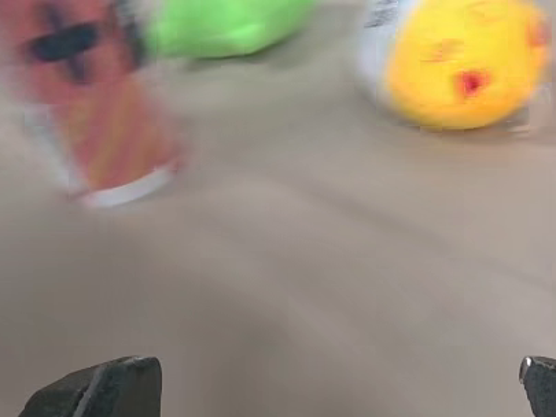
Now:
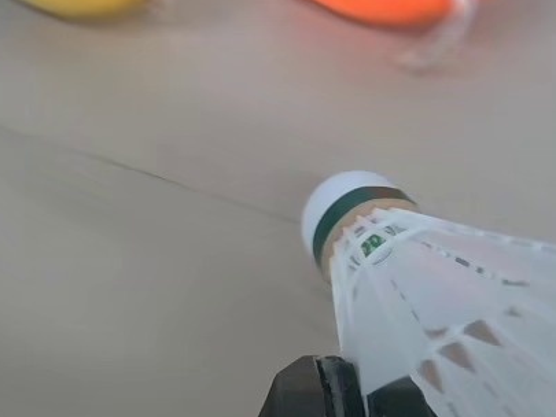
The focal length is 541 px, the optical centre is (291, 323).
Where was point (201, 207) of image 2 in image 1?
out of view
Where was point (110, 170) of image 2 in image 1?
[479, 271]
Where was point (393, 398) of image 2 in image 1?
on the gripper
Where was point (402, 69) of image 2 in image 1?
out of view
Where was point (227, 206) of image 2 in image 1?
out of view
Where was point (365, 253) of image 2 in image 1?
out of view
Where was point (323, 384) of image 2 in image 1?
on the gripper
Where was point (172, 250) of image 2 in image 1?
out of view
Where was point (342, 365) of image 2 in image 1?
on the gripper
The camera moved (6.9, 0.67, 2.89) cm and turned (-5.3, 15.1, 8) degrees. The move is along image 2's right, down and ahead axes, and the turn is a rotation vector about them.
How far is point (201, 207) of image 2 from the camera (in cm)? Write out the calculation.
Match in image 1: out of view, so can't triangulate
Estimated depth ≈ 16.2 cm
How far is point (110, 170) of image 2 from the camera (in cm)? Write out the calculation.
Match in image 1: (479, 271)
Lens distortion: small
Corrected for the turn = (479, 271) rotated by (5.3, -15.1, -8) degrees = (319, 209)
Shift in x = 319 - 110 = 209 px
Pixels from centre = 319 - 291 = 28 px
Depth = (focal length · move right - pixels from centre · move ahead) / shift = (541 · 6.9 - 28 · 2.89) / 209 = (3732.9 - 80.92) / 209 = 3651.98 / 209 = 17.5 cm
